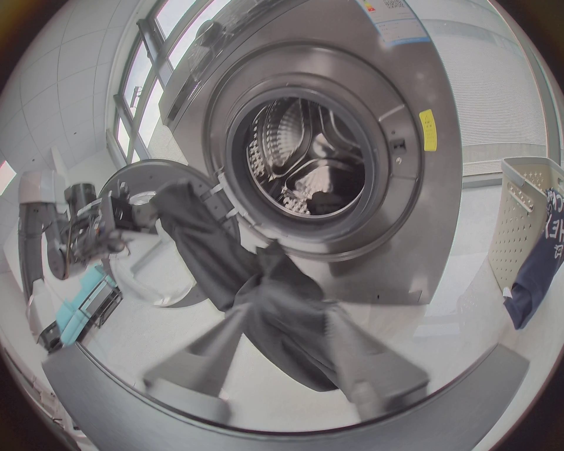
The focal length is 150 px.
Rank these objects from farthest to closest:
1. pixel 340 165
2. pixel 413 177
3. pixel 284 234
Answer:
pixel 340 165
pixel 284 234
pixel 413 177

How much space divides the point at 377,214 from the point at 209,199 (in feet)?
1.23

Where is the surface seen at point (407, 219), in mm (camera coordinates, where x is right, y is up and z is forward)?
(218, 10, 221)

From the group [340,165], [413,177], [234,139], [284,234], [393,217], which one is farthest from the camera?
[340,165]

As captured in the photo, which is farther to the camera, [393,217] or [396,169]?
[393,217]

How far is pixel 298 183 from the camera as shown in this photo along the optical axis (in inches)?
24.67

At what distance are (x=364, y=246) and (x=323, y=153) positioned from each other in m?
0.35

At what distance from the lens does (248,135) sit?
321mm

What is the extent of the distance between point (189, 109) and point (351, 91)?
34.6 centimetres

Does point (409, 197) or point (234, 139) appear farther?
point (234, 139)

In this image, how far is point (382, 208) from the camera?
0.786 feet

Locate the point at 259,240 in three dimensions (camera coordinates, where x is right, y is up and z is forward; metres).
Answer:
(-0.069, -0.048, 0.464)

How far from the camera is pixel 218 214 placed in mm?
377

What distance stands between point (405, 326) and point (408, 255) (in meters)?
0.26

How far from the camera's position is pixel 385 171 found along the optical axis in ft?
0.67

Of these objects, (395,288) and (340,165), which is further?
(340,165)

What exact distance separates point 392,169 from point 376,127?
68 millimetres

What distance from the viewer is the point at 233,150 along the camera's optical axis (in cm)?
31.5

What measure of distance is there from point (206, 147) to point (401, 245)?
1.617 ft

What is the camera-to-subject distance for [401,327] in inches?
12.60

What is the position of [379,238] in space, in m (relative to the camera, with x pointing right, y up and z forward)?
(0.197, -0.028, 0.275)

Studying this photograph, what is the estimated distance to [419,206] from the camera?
7.76 inches

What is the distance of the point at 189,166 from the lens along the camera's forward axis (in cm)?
33.6
